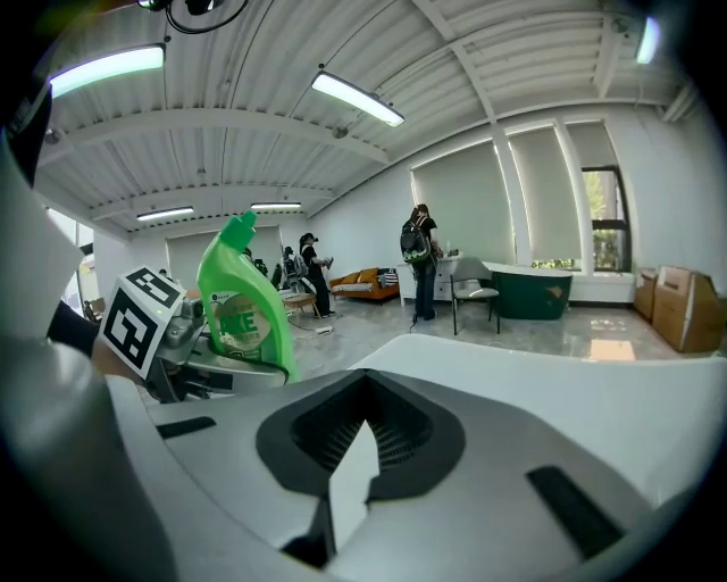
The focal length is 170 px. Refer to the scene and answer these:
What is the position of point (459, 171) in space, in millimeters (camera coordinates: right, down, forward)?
(1504, -1884, 2243)

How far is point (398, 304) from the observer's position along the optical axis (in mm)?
3104

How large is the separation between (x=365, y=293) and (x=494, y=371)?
3.035 metres

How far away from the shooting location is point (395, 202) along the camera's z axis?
10.386ft

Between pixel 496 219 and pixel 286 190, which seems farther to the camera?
pixel 286 190

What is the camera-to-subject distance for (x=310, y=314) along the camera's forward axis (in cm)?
342.5

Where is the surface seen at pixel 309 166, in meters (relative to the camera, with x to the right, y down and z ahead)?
(-1.064, -2.307, 2.771)

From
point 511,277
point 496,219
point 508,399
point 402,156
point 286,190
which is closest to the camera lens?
point 508,399

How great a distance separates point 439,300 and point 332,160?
317.5 centimetres

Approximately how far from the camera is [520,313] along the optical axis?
1.561 m

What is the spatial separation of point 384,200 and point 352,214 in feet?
3.350

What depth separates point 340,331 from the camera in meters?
2.386

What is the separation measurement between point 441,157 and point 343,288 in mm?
3238

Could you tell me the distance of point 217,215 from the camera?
3.662m

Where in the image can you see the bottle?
(243,300)

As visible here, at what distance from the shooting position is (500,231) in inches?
82.08

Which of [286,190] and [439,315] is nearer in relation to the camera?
[439,315]

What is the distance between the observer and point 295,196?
11.945 feet
